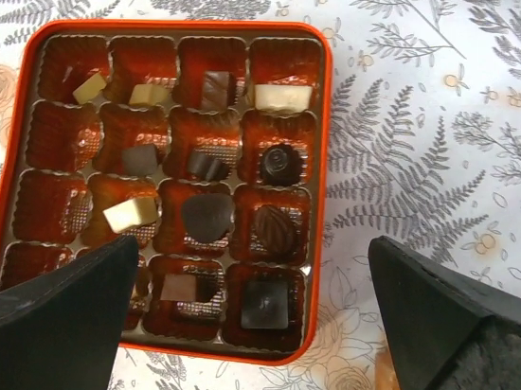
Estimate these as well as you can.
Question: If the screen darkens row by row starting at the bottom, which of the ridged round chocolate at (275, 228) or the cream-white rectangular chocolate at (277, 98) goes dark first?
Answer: the ridged round chocolate

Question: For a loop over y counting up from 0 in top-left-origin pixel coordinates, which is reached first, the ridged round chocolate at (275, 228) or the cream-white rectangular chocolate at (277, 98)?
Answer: the cream-white rectangular chocolate

